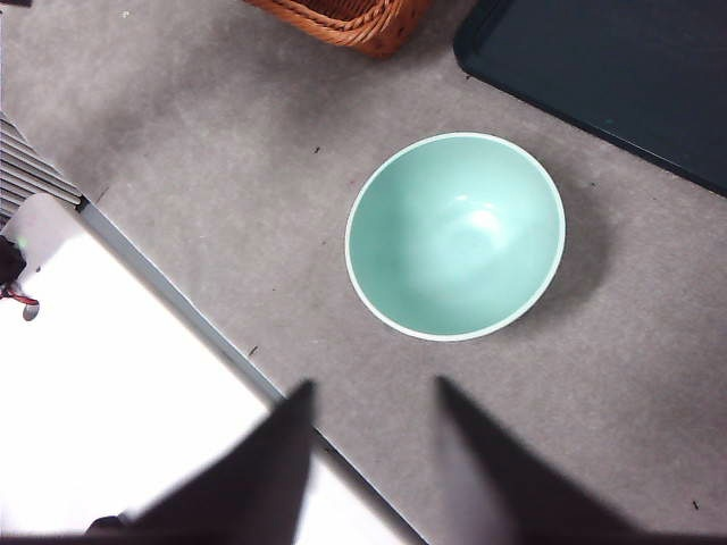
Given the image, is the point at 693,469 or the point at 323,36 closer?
the point at 693,469

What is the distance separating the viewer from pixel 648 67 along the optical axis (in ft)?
1.05

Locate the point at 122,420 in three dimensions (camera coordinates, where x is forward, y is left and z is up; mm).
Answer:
(382, 186, -111)

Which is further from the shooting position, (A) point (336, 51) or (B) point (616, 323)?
(A) point (336, 51)

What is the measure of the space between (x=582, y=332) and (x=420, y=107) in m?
0.19

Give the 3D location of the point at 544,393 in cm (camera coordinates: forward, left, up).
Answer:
(29.2, -9.8, -7.0)

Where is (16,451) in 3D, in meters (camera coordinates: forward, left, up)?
(0.409, 0.285, -0.145)

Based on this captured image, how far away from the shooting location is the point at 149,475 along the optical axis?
361mm

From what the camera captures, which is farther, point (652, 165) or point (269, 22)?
point (269, 22)

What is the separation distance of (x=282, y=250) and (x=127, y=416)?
16.8 cm

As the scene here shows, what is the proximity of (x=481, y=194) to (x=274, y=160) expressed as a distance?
17.3cm

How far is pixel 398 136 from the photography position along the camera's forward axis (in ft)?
1.23

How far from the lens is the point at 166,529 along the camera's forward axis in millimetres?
67

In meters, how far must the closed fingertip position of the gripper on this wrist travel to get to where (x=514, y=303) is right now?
0.18

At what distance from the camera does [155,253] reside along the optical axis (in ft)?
1.39

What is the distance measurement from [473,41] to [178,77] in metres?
0.27

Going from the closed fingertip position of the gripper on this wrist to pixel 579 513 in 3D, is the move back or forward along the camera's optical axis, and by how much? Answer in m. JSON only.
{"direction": "back", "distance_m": 0.054}

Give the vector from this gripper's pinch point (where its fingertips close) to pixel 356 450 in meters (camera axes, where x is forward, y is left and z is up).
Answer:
(0.196, 0.011, -0.082)

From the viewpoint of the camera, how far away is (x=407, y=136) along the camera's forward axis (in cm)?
37.2

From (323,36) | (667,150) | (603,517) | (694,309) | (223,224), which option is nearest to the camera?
(603,517)

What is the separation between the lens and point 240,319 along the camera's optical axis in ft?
1.23

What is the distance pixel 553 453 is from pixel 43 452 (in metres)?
0.38

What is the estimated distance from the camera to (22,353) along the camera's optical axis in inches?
17.23

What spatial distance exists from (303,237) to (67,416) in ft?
0.77

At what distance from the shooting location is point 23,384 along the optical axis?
42.7cm

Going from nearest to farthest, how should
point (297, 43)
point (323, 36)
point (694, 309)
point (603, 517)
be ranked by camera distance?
point (603, 517) < point (694, 309) < point (323, 36) < point (297, 43)

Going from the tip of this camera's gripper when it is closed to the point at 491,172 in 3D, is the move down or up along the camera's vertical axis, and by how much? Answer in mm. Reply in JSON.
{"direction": "up", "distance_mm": 90}
